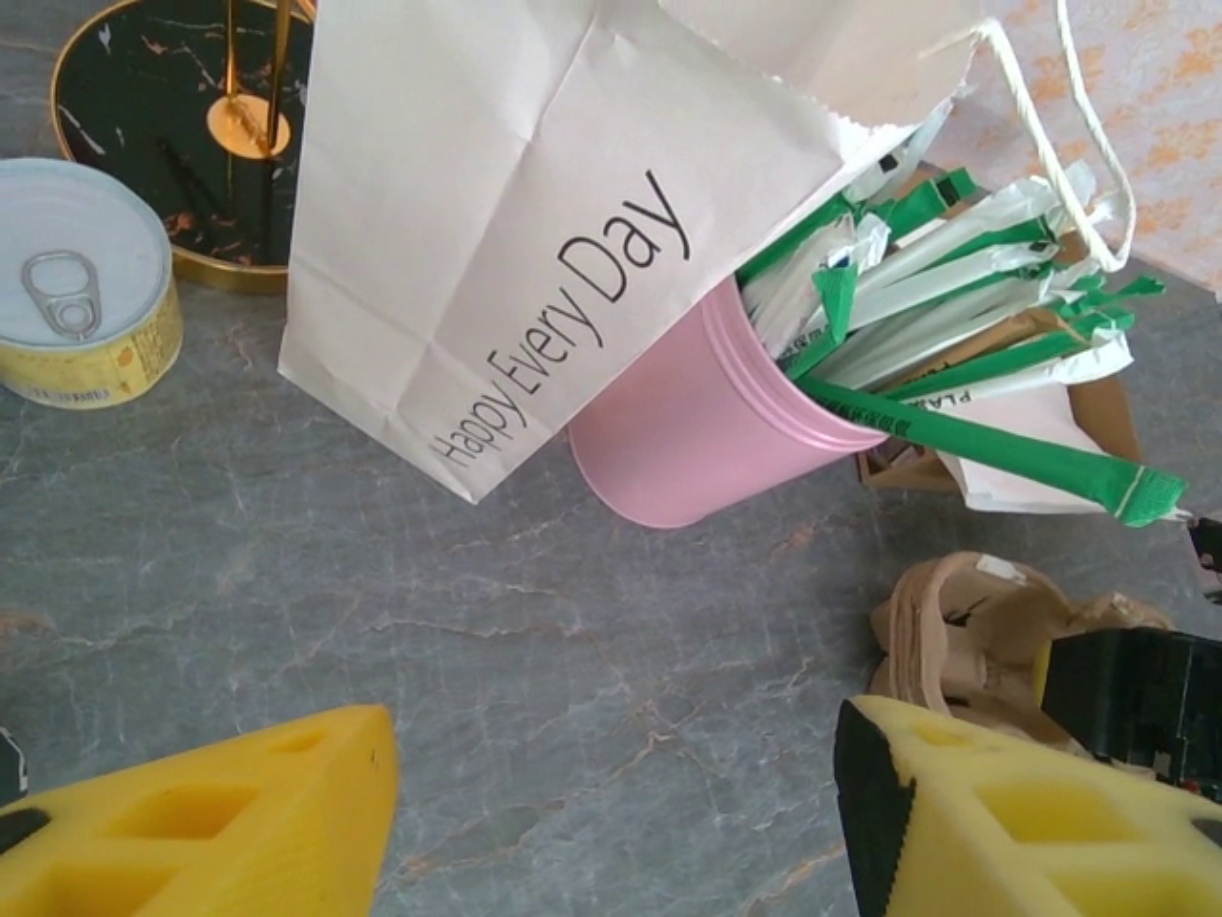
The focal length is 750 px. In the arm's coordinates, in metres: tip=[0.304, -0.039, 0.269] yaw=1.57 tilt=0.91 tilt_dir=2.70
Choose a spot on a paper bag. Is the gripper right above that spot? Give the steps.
Paper bag: pixel (516, 211)
Where the gripper would land: (327, 733)
Error right in the picture ≈ 0.007 m
Error up in the picture ≈ 0.127 m
Picture right, in the arm's axes = (cos(yaw), sin(yaw)) = (cos(1.57), sin(1.57)) = (0.001, 1.000)
Picture up, in the arm's axes = (-sin(yaw), cos(yaw)) = (-1.000, 0.001)
Move = error right × picture right + error up × picture up = 0.007 × (0.001, 1.000) + 0.127 × (-1.000, 0.001) = (-0.127, 0.007) m
Goal = tip + move = (0.304, -0.039) + (-0.127, 0.007) = (0.177, -0.032) m
Length of the move = √((-0.127)² + 0.007²) = 0.127 m
Lined up (within 0.02 m)? 0.127 ≥ 0.02, so no
